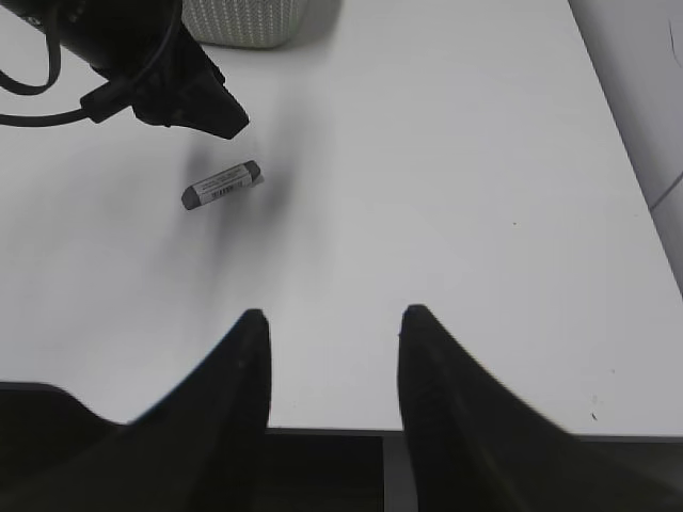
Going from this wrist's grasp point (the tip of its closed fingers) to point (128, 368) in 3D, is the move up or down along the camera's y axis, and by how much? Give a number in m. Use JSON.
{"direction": "down", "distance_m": 0.059}

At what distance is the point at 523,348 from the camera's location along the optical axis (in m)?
0.355

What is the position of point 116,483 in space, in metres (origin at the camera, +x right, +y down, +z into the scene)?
(-0.026, 0.029, 0.061)

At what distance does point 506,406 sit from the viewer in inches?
3.10

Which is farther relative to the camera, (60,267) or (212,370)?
(60,267)

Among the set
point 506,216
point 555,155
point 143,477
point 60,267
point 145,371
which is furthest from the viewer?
point 555,155

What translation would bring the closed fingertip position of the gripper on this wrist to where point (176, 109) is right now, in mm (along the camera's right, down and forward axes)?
(-96, -99, 184)

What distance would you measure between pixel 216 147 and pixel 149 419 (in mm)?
387

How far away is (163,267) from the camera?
0.377 m

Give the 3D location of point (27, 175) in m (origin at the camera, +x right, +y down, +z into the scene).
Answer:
(-0.250, -0.048, 0.418)

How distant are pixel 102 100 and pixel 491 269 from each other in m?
0.277

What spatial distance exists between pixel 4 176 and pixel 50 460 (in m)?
0.231

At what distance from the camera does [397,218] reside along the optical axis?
0.410 m

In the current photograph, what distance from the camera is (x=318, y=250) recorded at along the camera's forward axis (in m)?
0.390

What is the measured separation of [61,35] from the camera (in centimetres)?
24.8

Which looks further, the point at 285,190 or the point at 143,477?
the point at 285,190

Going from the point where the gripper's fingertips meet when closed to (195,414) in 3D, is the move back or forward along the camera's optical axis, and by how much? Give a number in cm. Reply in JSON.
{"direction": "back", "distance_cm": 4.4}

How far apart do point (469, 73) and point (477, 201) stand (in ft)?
0.517

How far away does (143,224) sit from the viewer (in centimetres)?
39.6

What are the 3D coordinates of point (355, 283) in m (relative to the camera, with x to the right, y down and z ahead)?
(0.009, 0.034, 0.376)

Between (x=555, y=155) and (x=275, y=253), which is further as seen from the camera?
(x=555, y=155)

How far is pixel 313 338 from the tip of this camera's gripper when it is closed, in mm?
235

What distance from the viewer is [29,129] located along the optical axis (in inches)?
17.54

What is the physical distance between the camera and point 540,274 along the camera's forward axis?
0.387 m

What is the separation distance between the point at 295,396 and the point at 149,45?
0.218 metres

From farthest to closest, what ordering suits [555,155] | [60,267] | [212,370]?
[555,155]
[60,267]
[212,370]

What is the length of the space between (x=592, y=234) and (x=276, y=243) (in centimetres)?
24.4
